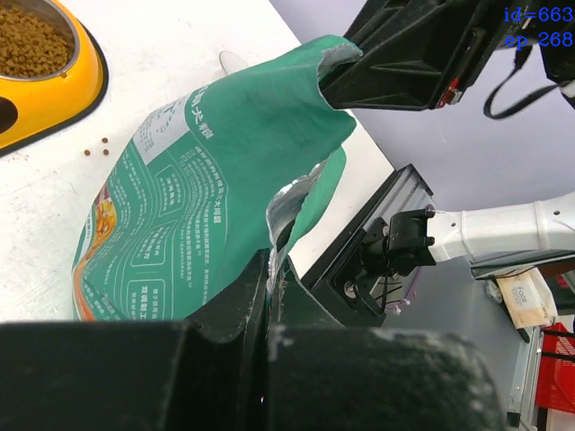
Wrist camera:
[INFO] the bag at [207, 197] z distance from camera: 171 millimetres.
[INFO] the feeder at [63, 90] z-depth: 414 millimetres.
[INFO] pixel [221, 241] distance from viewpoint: 157 millimetres.
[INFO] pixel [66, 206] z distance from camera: 410 millimetres.
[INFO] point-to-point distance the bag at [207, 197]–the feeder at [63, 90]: 361 millimetres.
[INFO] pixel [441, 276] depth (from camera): 764 millimetres.
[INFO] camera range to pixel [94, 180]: 437 millimetres.
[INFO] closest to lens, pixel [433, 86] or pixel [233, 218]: Pixel [233, 218].
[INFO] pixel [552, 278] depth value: 1168 millimetres.
